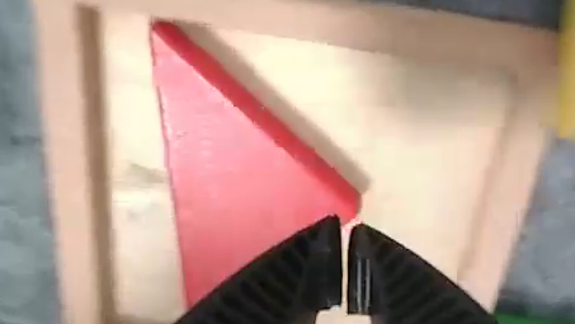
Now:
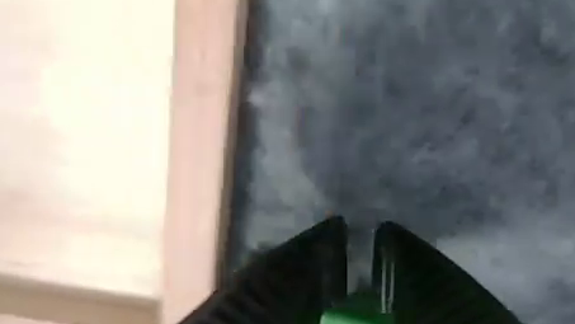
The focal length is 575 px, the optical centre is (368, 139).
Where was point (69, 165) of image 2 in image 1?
hidden
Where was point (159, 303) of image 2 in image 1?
out of view
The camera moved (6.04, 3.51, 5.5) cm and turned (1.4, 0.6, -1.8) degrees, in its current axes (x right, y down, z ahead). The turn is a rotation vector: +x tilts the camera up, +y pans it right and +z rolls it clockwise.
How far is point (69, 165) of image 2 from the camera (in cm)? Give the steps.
Same point in image 1: hidden, so can't triangulate
Depth ~ 11.7 cm
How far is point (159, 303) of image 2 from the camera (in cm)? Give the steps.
Same point in image 1: out of view, so can't triangulate
Depth ~ 12.9 cm
